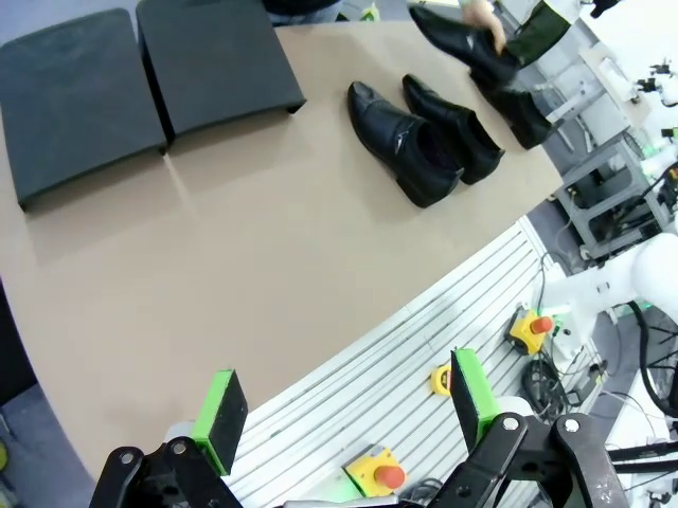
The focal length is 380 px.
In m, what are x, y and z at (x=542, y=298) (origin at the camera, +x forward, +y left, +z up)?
(0.891, -0.517, -0.100)

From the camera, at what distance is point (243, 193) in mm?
535

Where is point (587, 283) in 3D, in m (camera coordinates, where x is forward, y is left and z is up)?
(0.785, -0.586, -0.055)

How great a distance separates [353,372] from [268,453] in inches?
8.13

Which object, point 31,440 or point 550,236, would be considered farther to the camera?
point 550,236

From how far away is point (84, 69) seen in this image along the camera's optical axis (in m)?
0.386

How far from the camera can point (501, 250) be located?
0.927 metres

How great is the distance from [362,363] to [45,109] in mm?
644

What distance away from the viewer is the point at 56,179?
0.364 m

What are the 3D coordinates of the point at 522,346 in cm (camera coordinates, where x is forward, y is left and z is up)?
(81.8, -42.6, -20.3)

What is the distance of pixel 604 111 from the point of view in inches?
112.99

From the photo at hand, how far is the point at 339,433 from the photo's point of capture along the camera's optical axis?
613 millimetres

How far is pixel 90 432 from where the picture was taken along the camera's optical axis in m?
0.349

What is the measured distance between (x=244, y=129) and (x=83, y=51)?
0.284 metres

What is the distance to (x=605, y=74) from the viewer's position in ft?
5.732

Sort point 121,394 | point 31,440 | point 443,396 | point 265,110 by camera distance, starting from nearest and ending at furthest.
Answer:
1. point 121,394
2. point 265,110
3. point 443,396
4. point 31,440

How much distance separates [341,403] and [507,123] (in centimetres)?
80.0

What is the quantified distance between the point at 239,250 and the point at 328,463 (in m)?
0.381

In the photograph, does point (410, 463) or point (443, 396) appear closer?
point (410, 463)

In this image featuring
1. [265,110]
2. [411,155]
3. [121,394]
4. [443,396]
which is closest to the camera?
[121,394]

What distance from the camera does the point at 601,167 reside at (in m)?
2.319

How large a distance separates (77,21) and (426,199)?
0.624 metres

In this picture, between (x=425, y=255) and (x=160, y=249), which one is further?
(x=425, y=255)
